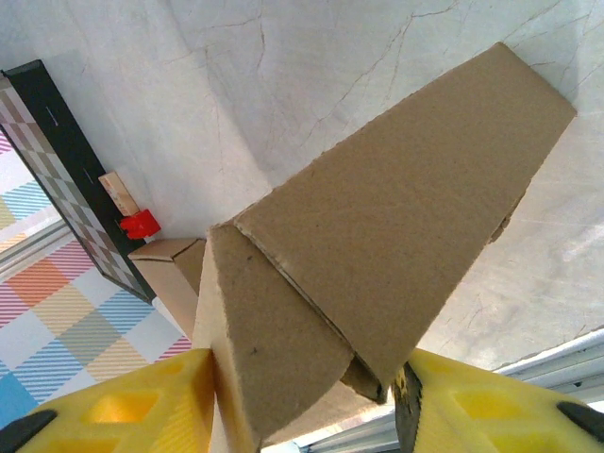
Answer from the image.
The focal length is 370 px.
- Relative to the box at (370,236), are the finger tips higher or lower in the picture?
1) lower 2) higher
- 1
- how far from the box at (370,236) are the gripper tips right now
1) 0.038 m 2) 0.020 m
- 1
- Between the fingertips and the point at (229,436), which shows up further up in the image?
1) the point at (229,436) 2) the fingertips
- 2
